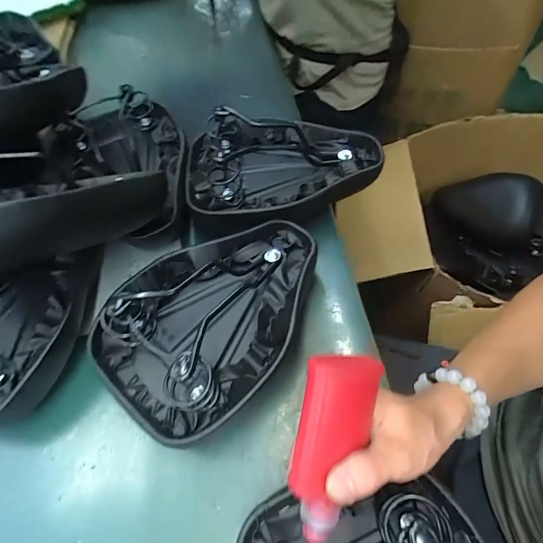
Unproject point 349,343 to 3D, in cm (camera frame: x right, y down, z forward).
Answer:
(9.0, 8.2, 42.3)

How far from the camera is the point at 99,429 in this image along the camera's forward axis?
15.48 inches

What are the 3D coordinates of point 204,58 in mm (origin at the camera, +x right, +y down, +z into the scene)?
(-170, -539, 929)

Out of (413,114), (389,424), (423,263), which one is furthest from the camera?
(413,114)

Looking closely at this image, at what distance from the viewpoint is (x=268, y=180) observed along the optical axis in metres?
0.502

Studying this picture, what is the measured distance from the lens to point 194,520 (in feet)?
1.148

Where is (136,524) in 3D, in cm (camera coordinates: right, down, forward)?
(-12.8, 24.0, 34.9)

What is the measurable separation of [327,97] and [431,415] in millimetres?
736

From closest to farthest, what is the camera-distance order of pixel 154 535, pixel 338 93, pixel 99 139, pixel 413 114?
1. pixel 154 535
2. pixel 99 139
3. pixel 338 93
4. pixel 413 114

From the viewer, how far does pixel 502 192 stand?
950mm

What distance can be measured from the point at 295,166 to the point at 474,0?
89.6 centimetres

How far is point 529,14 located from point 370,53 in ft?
1.861

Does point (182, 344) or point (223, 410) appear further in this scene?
point (182, 344)

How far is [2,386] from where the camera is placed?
1.232ft

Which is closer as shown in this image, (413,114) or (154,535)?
(154,535)

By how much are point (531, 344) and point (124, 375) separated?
1.330 ft

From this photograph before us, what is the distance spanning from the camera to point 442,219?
1018 mm

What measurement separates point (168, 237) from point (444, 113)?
4.197 ft

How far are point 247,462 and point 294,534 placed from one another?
87 mm

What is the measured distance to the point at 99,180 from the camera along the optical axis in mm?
455

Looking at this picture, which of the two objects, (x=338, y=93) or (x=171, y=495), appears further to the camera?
(x=338, y=93)

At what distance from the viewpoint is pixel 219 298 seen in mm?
418

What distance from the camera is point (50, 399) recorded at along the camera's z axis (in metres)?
0.431
